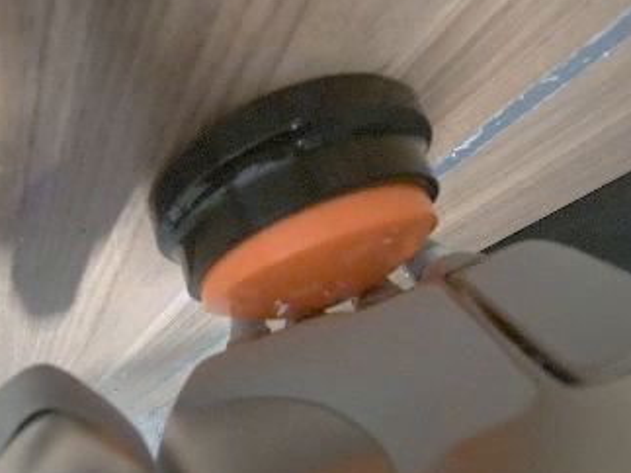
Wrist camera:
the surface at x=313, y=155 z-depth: 9.7 cm
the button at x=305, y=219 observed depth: 8.9 cm
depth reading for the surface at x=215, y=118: 9.8 cm
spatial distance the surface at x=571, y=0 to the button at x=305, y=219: 8.9 cm
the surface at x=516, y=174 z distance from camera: 24.9 cm
